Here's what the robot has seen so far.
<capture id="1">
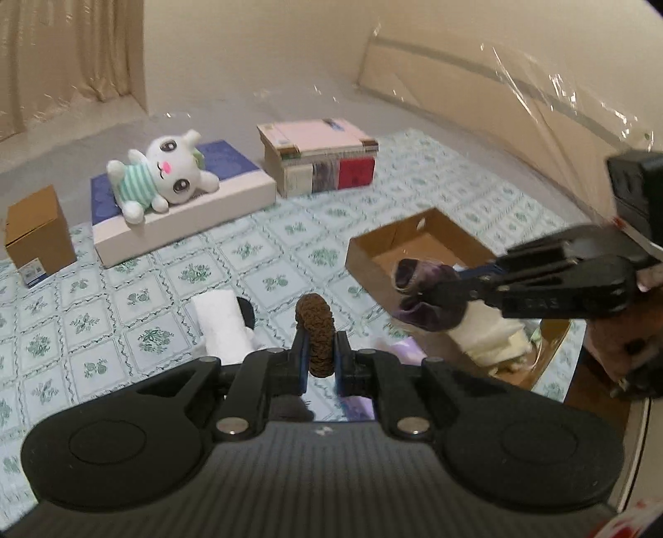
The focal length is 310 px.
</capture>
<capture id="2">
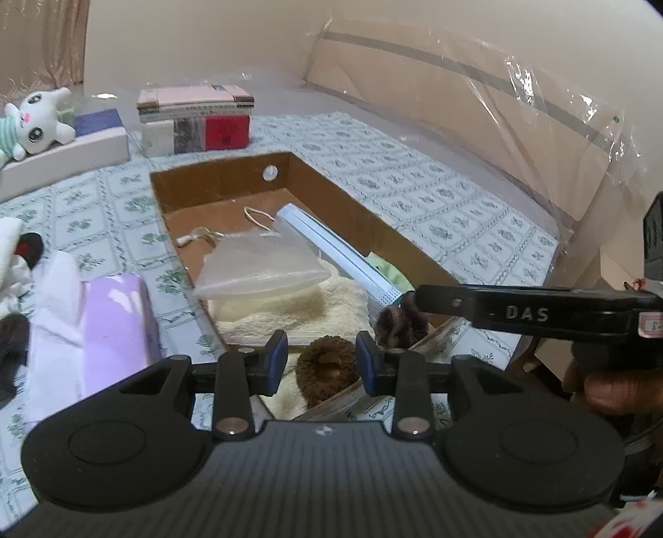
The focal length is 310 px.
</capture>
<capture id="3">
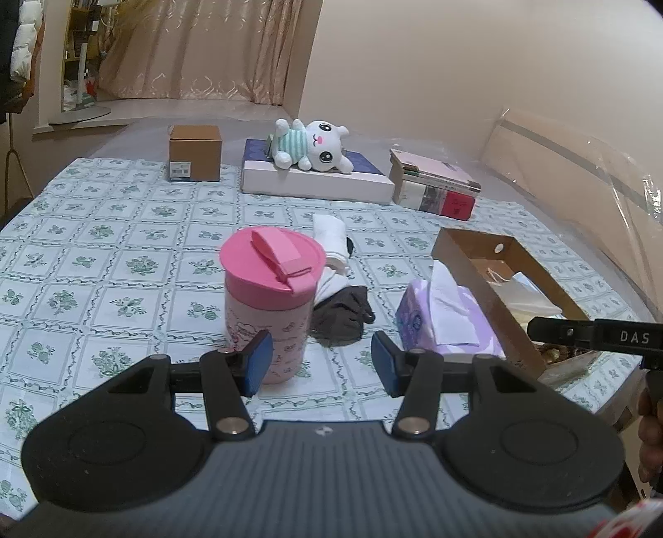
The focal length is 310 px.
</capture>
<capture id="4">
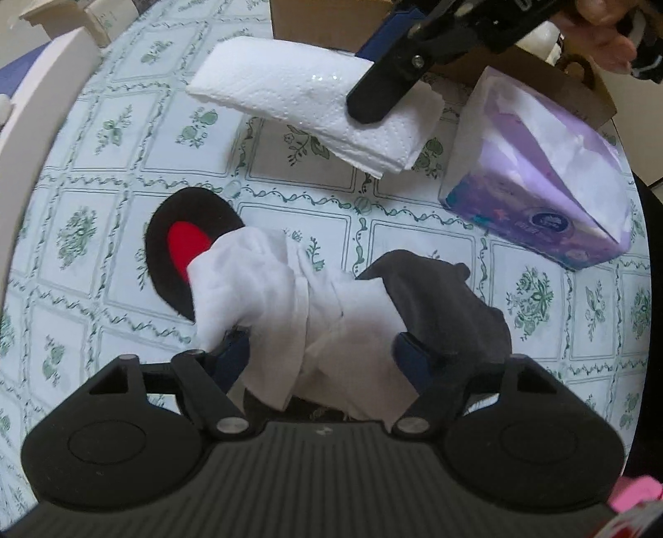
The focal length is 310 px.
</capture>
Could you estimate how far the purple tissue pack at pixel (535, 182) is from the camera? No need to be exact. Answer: About 14 cm.
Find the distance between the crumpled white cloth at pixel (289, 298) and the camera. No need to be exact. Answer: About 16 cm.
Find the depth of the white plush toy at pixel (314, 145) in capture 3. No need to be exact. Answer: About 64 cm.
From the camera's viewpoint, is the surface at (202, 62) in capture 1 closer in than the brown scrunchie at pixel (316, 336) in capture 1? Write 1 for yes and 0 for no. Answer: 0
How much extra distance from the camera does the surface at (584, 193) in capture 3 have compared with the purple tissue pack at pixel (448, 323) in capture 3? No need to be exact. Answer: About 76 cm.
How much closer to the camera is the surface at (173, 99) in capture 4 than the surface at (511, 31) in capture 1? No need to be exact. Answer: 68 cm.
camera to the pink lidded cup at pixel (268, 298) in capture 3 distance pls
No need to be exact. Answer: About 24 cm.
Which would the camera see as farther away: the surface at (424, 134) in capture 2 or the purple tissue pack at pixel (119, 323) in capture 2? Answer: The surface at (424, 134) in capture 2.
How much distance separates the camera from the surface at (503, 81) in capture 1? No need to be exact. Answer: About 104 cm.
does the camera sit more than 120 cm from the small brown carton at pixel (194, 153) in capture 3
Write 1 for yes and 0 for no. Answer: 0
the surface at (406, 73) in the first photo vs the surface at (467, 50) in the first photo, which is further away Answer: The surface at (406, 73) in the first photo.
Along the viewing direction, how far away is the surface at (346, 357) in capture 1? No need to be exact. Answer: About 11 cm.
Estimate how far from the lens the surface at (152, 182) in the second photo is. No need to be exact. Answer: About 31 cm.
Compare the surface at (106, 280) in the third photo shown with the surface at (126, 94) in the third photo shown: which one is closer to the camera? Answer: The surface at (106, 280) in the third photo shown.
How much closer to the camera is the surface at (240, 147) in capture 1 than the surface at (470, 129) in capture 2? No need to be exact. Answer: 24 cm.
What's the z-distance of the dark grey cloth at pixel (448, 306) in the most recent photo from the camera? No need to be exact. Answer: About 15 cm.
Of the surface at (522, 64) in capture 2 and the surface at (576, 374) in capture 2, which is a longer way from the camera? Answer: The surface at (522, 64) in capture 2.
